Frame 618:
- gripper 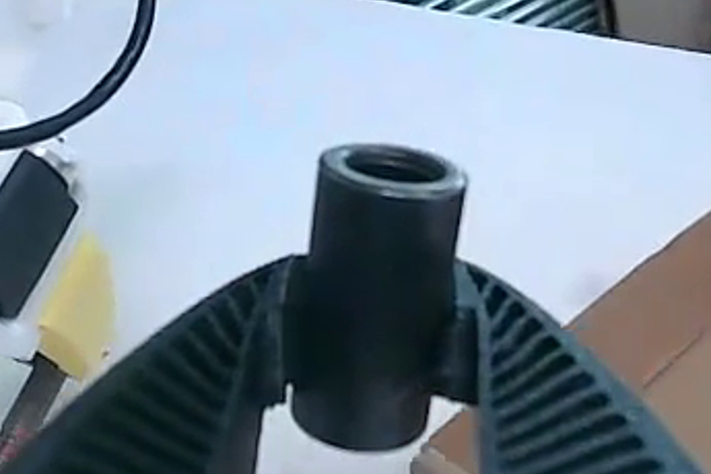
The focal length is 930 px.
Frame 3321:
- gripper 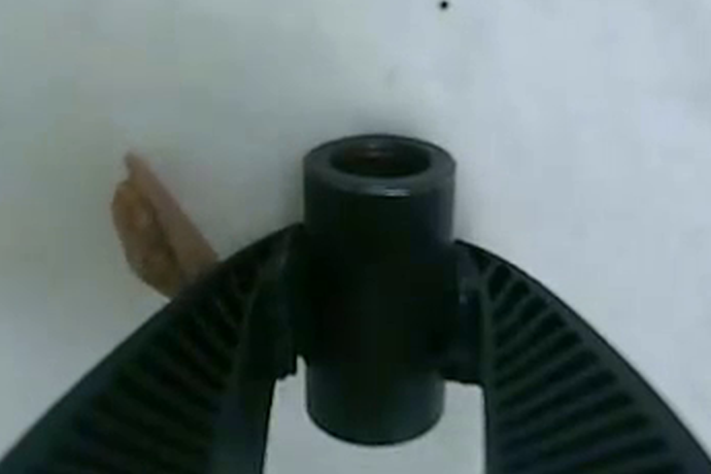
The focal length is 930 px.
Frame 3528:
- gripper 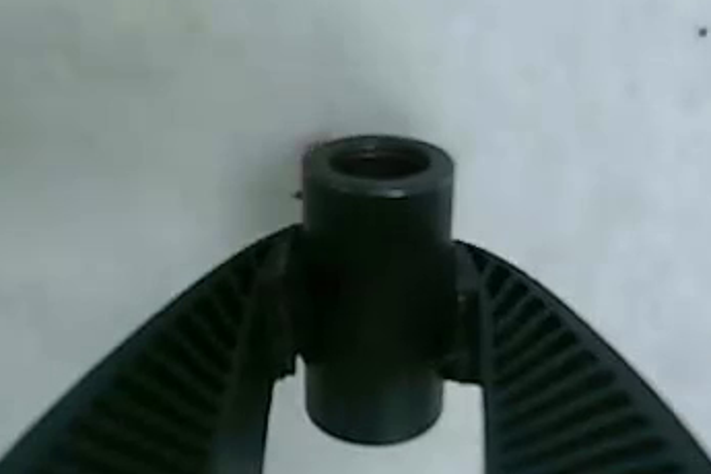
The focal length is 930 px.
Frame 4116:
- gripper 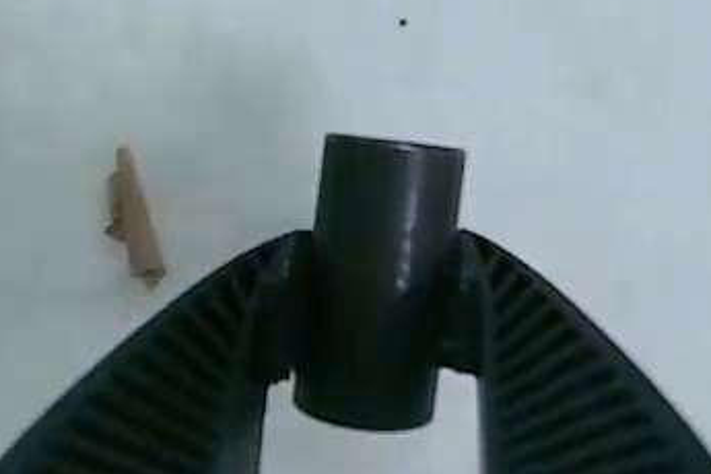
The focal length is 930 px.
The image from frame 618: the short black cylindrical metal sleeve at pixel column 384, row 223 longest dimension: 37 millimeters
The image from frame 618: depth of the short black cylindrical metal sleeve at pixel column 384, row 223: 104 millimeters
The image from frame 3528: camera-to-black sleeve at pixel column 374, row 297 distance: 111 millimeters
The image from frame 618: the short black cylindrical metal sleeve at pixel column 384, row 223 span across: 21 millimeters
